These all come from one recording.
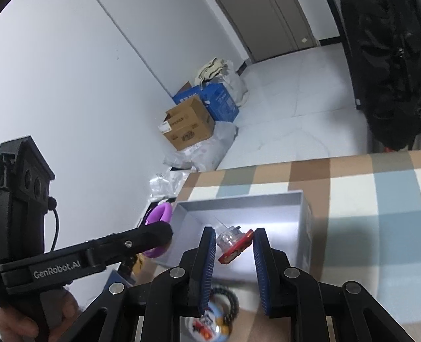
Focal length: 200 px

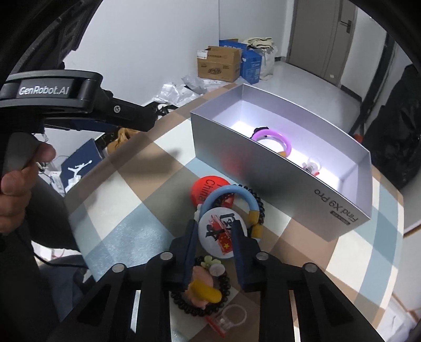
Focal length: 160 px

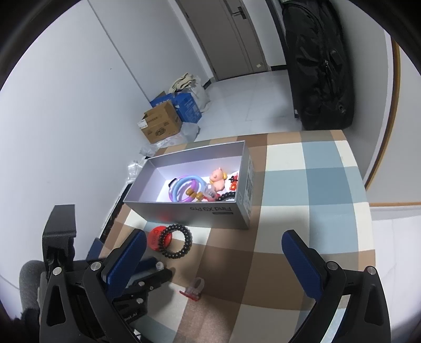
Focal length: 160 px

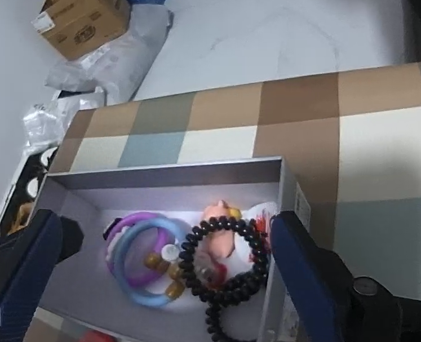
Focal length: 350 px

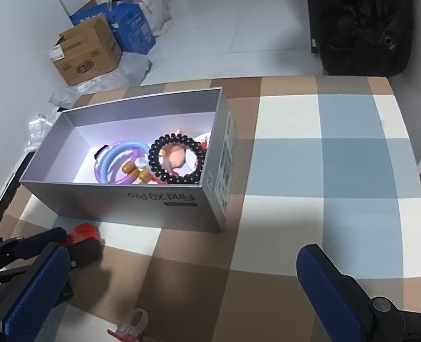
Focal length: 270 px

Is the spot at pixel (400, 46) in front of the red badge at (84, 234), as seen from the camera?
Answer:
No.
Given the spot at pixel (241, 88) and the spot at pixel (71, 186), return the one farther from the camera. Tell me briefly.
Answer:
the spot at pixel (241, 88)
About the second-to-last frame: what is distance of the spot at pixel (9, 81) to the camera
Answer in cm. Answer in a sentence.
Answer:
Its depth is about 99.2 cm.
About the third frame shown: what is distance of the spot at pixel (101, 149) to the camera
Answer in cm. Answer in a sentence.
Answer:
The camera is 88.2 cm from the spot at pixel (101, 149).
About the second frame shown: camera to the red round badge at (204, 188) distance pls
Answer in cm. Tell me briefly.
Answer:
Maybe 15.9 cm.
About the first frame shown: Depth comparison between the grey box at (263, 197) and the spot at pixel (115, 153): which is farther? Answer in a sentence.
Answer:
The spot at pixel (115, 153) sits farther back.
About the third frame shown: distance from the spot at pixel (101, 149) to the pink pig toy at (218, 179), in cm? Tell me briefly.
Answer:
Looks like 102.0 cm.
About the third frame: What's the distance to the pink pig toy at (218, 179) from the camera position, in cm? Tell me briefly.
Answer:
Around 25.0 cm.
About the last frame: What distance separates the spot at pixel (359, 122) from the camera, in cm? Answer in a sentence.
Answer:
I'd say 23.4 cm.
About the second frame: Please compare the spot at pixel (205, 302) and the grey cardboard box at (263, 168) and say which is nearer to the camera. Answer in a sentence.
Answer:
The spot at pixel (205, 302) is closer to the camera.
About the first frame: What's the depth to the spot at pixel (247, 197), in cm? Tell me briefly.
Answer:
Depth: 23.2 cm.
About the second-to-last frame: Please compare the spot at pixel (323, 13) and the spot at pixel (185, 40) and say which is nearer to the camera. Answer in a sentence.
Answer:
It looks like the spot at pixel (323, 13) is nearer.
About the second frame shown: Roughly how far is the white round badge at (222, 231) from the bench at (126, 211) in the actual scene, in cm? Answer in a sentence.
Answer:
That's roughly 10.6 cm.
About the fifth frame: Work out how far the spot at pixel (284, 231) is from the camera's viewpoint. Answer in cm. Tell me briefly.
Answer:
Roughly 19.5 cm from the viewpoint.
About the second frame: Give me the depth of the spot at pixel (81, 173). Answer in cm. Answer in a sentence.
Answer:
That's 55.6 cm.
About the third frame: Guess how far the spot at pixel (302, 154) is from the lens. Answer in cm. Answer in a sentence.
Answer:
It's 23.5 cm away.
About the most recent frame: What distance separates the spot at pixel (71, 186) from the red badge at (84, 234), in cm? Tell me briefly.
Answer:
~5.9 cm
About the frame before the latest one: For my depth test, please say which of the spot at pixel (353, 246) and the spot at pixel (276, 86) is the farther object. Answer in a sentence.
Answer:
The more distant is the spot at pixel (276, 86).
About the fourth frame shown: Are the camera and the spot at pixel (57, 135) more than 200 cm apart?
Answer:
No.
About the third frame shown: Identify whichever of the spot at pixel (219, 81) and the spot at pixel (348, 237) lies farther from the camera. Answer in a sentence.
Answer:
I think the spot at pixel (219, 81).
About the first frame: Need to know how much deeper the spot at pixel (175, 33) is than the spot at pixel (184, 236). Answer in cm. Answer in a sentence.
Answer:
That's about 114.0 cm.
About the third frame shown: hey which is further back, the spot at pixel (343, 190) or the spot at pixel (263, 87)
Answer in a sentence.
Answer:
The more distant is the spot at pixel (263, 87).
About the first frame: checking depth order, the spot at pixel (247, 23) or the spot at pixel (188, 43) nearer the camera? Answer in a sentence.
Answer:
The spot at pixel (188, 43) is closest.
